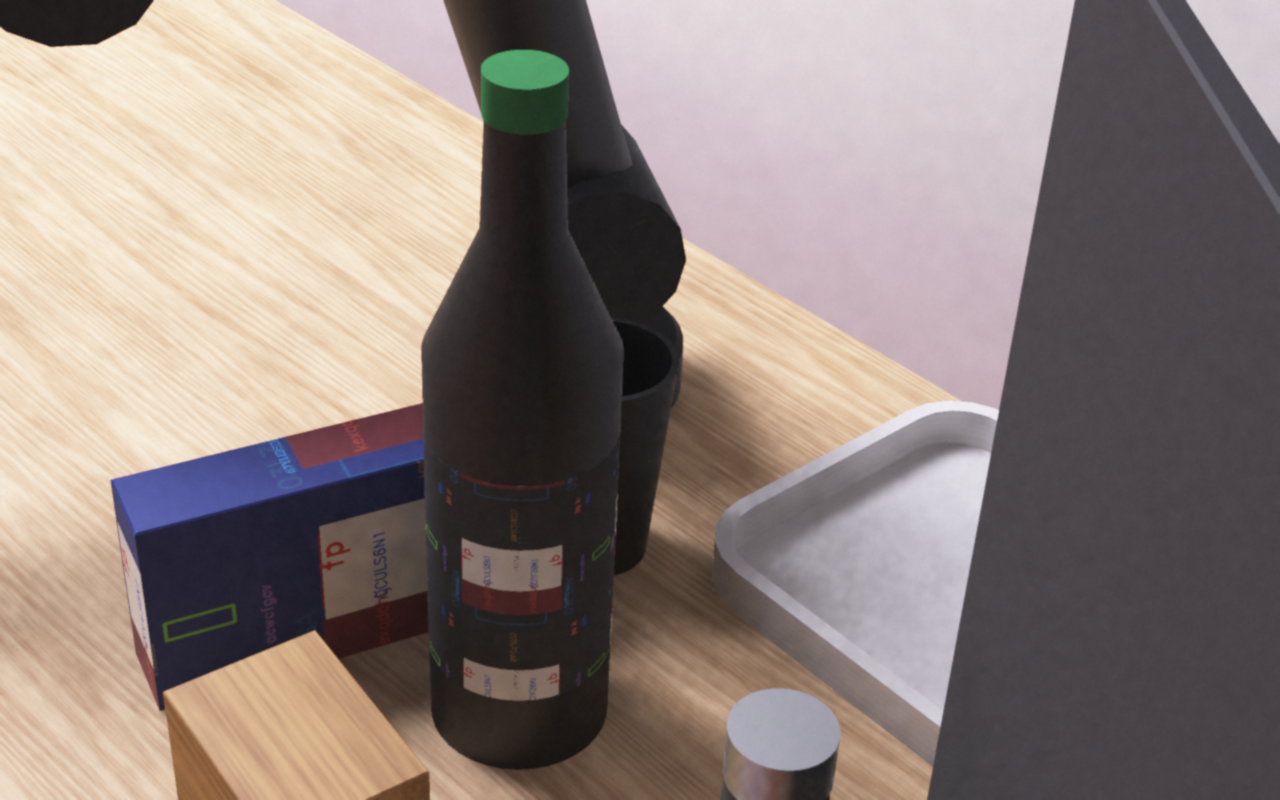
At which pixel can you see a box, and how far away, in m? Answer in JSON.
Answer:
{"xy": [277, 547], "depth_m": 0.810}

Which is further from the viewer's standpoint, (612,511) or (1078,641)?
(612,511)

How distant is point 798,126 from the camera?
4.032 feet

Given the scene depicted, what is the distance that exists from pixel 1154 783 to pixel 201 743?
0.413m

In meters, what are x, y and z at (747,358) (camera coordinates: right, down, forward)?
(0.058, -0.023, 1.064)

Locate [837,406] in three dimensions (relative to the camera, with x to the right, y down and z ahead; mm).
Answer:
(104, 3, 1032)

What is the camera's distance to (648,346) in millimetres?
890

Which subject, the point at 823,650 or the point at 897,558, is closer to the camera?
the point at 823,650

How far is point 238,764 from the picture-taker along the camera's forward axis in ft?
2.293

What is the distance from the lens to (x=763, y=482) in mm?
976

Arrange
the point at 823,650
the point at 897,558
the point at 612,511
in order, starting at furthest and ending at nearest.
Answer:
the point at 897,558 → the point at 823,650 → the point at 612,511

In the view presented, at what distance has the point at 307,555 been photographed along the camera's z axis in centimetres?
81.9

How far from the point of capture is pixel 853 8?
1.156 meters

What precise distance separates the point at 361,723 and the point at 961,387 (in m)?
0.590

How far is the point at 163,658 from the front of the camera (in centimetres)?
81.5

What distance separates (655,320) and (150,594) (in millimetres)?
335

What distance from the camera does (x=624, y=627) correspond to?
88.6cm

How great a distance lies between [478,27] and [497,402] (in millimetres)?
242
